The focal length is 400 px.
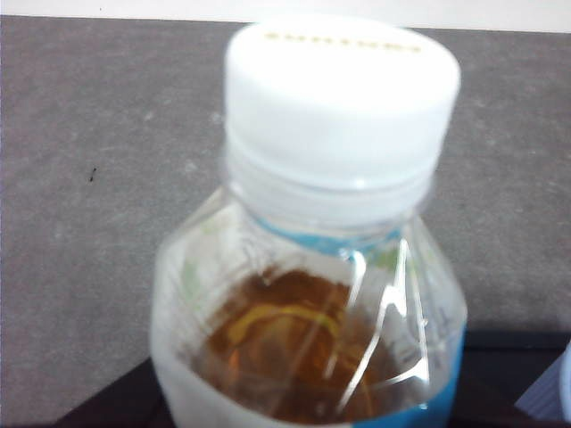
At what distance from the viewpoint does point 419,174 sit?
1.198 ft

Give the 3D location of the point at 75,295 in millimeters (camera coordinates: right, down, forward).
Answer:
(-141, 53, 265)

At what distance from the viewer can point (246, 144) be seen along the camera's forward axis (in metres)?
0.336

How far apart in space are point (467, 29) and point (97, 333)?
566 millimetres

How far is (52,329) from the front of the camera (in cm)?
24.9

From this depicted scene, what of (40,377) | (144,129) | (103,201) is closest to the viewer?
(40,377)

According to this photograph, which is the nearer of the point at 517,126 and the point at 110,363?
the point at 110,363

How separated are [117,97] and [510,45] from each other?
1.588 feet

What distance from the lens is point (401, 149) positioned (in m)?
0.368

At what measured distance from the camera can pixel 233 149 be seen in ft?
1.123

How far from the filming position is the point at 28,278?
272 mm

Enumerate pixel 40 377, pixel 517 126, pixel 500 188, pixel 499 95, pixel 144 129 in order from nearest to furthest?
pixel 40 377 → pixel 500 188 → pixel 144 129 → pixel 517 126 → pixel 499 95

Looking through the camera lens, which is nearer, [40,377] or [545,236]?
[40,377]

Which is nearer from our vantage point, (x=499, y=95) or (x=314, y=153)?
(x=314, y=153)

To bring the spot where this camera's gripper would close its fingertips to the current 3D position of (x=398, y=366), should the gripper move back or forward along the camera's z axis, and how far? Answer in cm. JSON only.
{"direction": "back", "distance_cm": 4.0}

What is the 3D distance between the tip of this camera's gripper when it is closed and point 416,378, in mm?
51

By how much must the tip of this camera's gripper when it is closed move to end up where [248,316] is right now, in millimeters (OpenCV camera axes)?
(-21, 18, 65)

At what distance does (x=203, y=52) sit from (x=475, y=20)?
35.4cm

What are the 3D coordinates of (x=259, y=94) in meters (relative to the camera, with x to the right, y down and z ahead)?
(-0.028, -0.101, 0.339)

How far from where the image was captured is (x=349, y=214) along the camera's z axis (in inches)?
12.25

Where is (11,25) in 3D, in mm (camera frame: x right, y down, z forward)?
(-354, -239, 507)

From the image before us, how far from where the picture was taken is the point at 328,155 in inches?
13.15

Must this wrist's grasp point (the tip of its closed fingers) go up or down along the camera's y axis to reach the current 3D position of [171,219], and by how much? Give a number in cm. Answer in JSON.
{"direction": "up", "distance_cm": 2.6}

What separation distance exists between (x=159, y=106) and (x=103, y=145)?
0.237 ft

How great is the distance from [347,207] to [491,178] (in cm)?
14.0

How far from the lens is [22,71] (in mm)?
438

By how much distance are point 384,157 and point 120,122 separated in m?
0.249
